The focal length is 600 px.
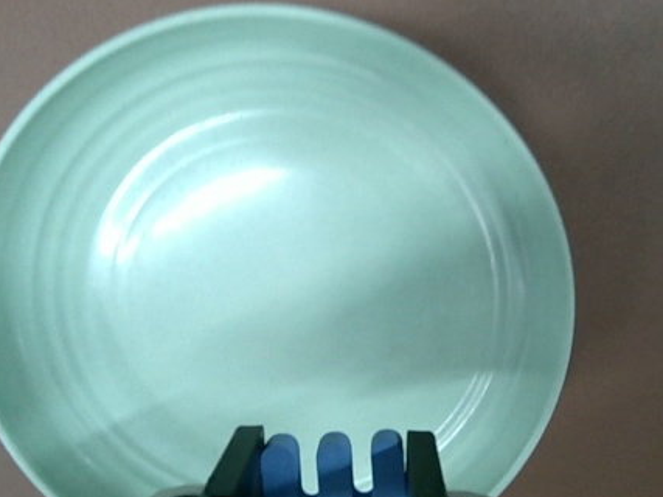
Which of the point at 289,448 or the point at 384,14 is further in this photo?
the point at 384,14

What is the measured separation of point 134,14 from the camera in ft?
0.670

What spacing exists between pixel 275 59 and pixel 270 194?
1.78 inches

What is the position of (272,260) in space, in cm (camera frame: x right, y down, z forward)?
(-2.1, 0.4, 21.6)

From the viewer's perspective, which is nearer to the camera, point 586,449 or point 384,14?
point 384,14

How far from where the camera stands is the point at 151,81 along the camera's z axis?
19.5 centimetres

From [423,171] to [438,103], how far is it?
2.6cm

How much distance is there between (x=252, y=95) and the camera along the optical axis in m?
0.200

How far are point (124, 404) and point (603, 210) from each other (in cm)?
18.9

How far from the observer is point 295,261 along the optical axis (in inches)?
8.48

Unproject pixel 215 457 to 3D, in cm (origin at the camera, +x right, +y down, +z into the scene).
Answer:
(-4.4, 8.0, 23.3)

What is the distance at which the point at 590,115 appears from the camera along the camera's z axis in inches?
8.06

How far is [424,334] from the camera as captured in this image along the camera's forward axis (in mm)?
218

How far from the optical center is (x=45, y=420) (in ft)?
0.713

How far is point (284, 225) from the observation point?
213 mm

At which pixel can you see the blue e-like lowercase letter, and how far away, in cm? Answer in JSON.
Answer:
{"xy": [331, 490], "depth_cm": 14.8}

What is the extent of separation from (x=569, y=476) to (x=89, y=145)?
218 mm

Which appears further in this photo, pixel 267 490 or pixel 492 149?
pixel 492 149

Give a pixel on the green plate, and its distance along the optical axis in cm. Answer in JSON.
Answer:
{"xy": [258, 184], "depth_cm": 21.0}
